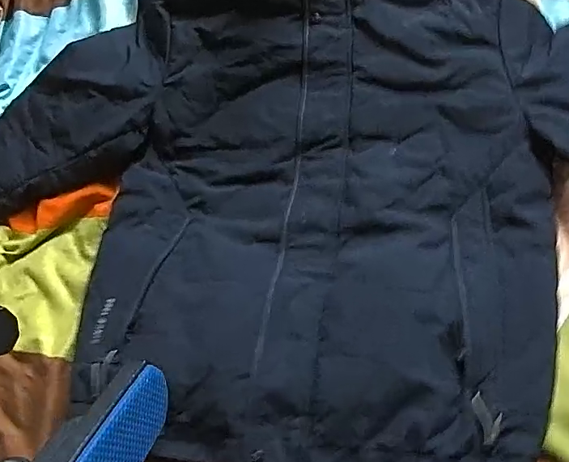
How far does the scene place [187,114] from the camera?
61.3 cm

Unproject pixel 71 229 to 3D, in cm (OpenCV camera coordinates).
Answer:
(-29.7, -0.1, 64.9)

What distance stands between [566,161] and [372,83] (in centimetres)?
24.2

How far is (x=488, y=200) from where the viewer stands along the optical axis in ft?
1.609

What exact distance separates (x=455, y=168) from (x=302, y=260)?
0.190 meters

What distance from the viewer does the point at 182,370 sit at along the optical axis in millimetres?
466

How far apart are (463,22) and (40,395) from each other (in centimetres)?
67.5

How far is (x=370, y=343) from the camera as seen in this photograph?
0.448m

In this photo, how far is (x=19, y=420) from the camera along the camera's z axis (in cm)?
51.0

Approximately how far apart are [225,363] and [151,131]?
0.321 meters

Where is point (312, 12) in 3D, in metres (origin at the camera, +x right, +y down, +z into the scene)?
(0.029, -0.276, 0.590)

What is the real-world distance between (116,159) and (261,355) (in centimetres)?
33.5

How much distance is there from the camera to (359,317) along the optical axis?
0.464m

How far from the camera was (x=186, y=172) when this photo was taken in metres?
0.614

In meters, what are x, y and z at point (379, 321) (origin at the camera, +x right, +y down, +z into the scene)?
(0.087, 0.085, 0.457)

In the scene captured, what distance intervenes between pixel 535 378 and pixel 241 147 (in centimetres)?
41.6

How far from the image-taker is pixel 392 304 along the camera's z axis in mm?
462

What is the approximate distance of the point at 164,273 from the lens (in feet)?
1.764
